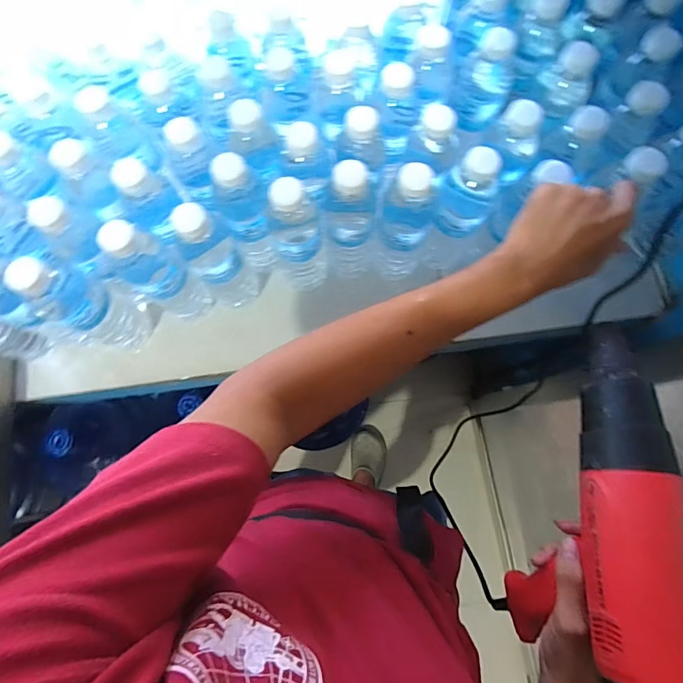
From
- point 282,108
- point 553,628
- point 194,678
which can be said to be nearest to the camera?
point 194,678

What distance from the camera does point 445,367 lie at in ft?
4.458

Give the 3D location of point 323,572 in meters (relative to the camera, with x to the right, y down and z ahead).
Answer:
(-0.013, 0.168, 0.320)

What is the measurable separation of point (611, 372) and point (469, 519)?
3.628 feet

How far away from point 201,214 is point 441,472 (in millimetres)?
1190

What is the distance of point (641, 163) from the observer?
1.339 ft

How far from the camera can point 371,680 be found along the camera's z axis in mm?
228

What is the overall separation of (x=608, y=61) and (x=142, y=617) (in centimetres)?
66.8

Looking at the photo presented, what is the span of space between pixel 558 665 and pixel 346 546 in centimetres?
19.1

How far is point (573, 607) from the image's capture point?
1.099 ft

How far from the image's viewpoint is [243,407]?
29.1 cm

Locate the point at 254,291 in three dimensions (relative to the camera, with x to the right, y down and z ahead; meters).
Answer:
(-0.119, -0.069, 0.589)

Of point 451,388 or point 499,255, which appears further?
point 451,388

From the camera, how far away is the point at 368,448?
4.236ft

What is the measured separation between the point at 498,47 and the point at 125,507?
52.2 centimetres

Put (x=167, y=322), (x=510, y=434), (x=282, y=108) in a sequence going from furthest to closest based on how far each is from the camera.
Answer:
(x=510, y=434) > (x=167, y=322) > (x=282, y=108)

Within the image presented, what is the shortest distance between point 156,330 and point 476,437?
41.12 inches

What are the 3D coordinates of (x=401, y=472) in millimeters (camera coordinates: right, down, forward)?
(178, 388, 1302)

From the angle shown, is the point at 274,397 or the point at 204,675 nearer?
the point at 204,675

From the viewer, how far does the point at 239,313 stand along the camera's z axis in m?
0.601

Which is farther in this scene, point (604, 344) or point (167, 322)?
point (167, 322)

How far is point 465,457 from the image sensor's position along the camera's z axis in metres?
1.345

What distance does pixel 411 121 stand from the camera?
0.455 meters
